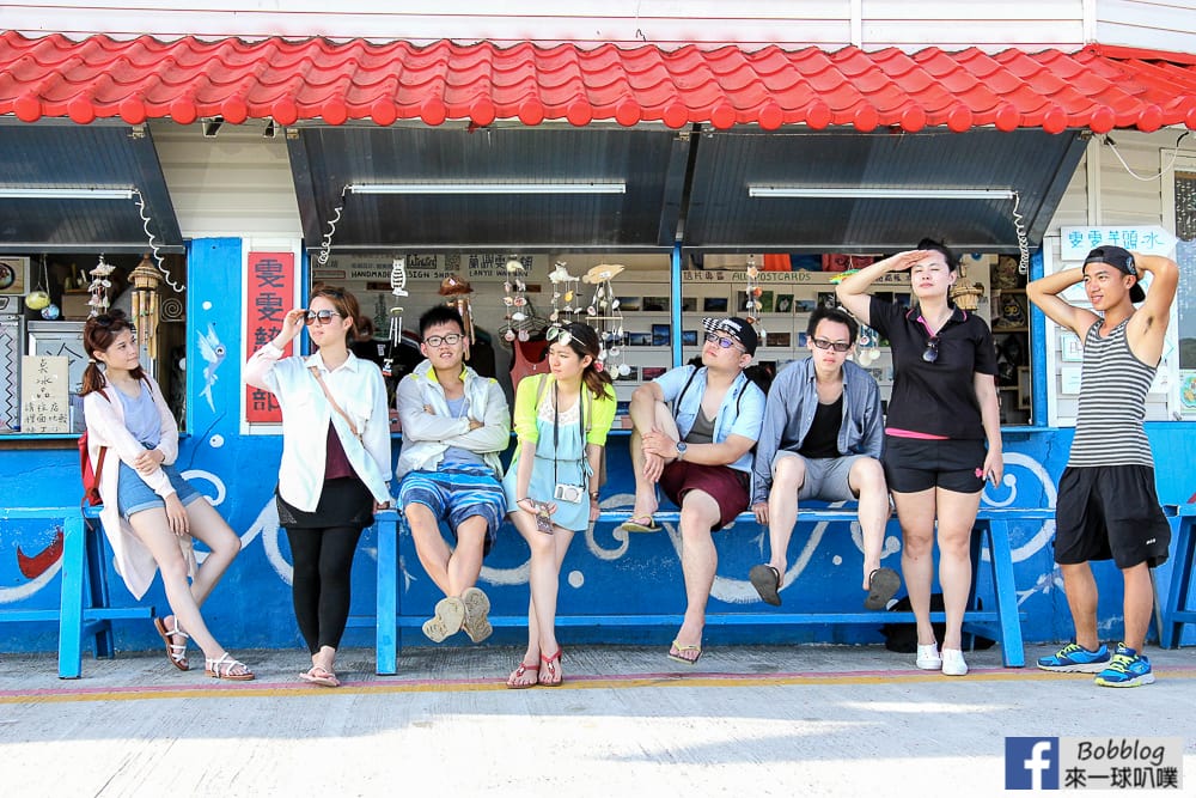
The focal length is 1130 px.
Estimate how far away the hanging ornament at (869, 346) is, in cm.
678.1
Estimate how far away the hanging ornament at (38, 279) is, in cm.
660.5
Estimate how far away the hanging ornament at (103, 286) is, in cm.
635.5
